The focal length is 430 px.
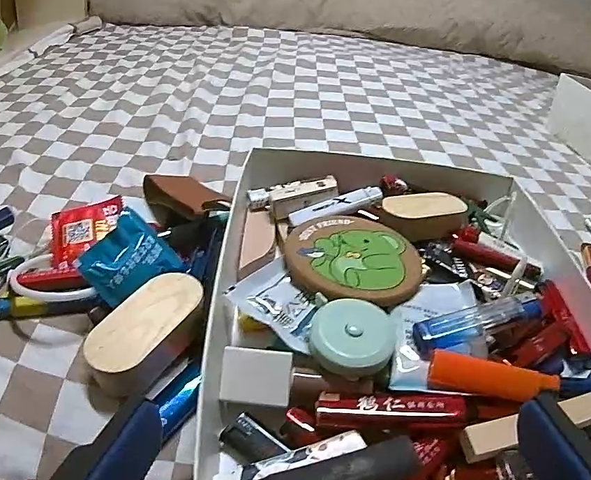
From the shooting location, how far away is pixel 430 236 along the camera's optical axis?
34.7 cm

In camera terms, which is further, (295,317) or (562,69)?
(562,69)

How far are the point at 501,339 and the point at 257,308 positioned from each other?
15.3 centimetres

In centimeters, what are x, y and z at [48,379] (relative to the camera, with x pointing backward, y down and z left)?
(-22.3, 8.1, 15.4)

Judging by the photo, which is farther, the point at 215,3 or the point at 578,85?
the point at 215,3

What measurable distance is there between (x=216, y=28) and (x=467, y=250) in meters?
0.929

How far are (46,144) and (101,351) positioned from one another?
1.203ft

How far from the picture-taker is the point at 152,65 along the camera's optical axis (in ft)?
2.361

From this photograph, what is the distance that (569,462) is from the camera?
6.9 centimetres

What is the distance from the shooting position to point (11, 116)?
520 millimetres

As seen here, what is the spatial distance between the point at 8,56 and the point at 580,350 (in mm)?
1026

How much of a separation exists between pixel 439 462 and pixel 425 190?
26.3 centimetres

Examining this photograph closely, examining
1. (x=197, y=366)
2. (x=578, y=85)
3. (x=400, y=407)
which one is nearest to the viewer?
(x=400, y=407)

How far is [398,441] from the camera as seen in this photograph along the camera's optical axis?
7.19 inches

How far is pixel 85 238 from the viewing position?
30.6 cm

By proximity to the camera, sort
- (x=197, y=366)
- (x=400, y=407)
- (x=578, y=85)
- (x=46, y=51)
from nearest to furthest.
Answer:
(x=400, y=407) < (x=197, y=366) < (x=578, y=85) < (x=46, y=51)

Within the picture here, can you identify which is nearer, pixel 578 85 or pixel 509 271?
pixel 509 271

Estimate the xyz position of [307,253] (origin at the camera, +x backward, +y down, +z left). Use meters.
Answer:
(-0.287, 0.009, -0.008)

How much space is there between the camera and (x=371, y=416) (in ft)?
0.662

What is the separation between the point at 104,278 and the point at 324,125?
0.389 m

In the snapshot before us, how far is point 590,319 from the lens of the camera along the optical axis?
0.261m

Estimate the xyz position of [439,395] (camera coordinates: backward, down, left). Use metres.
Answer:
(-0.210, 0.083, -0.077)

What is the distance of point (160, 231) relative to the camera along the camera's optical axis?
1.140ft
